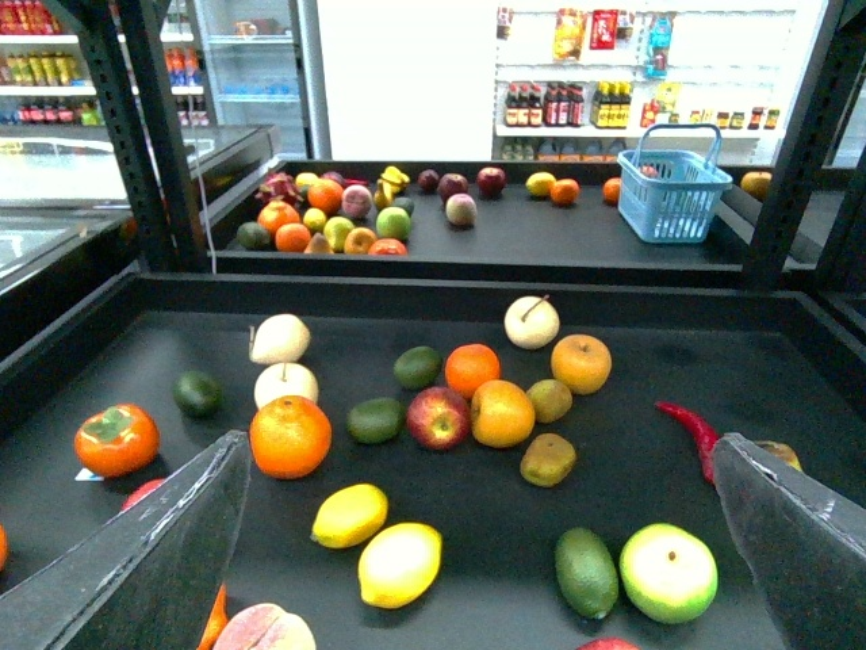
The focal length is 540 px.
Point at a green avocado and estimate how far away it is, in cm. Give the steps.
Location: (586, 572)
Endpoints: (571, 528), (600, 617)
Apparent size = sqrt((600 - 571)^2 + (617 - 528)^2) = 94 px
Real size ≈ 8.6 cm
Distance from the camera = focal length * real size / apparent size = 540 * 8.6 / 94 = 49.4 cm
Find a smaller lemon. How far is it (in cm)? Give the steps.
Location: (349, 513)
Endpoints: (322, 545), (378, 489)
Apparent size = sqrt((378 - 322)^2 + (545 - 489)^2) = 79 px
Real size ≈ 8.0 cm
Distance from the camera = focal length * real size / apparent size = 540 * 8.0 / 79 = 54.7 cm
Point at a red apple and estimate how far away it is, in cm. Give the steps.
Location: (437, 417)
Endpoints: (438, 386), (438, 450)
Apparent size = 450 - 386 = 64 px
Real size ≈ 8.5 cm
Distance from the camera = focal length * real size / apparent size = 540 * 8.5 / 64 = 71.7 cm
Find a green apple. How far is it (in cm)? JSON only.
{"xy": [667, 572], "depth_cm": 48.2}
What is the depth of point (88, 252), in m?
1.027
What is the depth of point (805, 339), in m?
0.882
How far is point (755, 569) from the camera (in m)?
0.090
